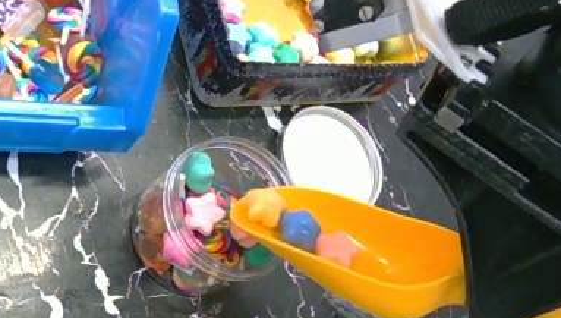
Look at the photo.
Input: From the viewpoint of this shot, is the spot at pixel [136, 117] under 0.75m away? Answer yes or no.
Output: yes
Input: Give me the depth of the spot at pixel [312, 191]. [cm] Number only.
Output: 35.8
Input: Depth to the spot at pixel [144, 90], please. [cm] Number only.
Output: 33.3
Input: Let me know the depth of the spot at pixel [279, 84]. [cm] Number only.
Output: 44.9
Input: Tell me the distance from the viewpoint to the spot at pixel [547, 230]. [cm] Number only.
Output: 27.4
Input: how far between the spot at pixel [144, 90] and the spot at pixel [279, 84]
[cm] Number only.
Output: 13.6
